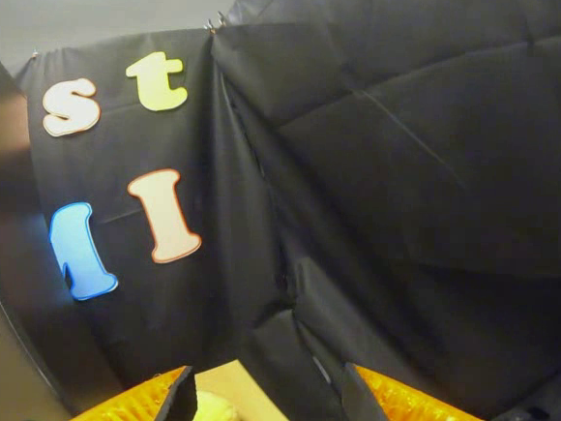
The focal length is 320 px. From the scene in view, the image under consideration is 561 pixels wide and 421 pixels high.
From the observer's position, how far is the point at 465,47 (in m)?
0.331

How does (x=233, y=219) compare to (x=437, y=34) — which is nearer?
(x=437, y=34)

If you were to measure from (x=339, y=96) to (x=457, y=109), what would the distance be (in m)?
0.265

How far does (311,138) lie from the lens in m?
0.708

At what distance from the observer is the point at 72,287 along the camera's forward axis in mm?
688

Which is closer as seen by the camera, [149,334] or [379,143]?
[379,143]

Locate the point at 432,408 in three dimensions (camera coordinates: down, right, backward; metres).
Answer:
(0.081, 0.059, -0.082)

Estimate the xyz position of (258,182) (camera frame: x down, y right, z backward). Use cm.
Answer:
(-11.1, -7.4, -106.4)

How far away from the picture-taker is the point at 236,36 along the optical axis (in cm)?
95.0

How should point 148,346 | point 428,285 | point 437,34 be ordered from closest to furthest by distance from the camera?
point 437,34 < point 428,285 < point 148,346

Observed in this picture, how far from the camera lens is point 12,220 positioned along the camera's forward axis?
0.335 m

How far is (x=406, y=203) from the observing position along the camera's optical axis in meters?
0.526

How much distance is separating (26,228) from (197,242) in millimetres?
629

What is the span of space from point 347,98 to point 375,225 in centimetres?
29.8

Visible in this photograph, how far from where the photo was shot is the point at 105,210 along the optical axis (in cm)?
82.6

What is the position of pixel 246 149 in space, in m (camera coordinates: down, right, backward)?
(-0.247, -0.119, -1.074)

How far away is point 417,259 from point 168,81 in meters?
1.050

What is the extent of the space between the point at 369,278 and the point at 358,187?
258 mm

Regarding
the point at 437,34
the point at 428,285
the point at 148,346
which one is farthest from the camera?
the point at 148,346

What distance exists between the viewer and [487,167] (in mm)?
370

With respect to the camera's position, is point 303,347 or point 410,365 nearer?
point 410,365

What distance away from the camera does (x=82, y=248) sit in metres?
0.728

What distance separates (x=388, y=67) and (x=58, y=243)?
904 mm
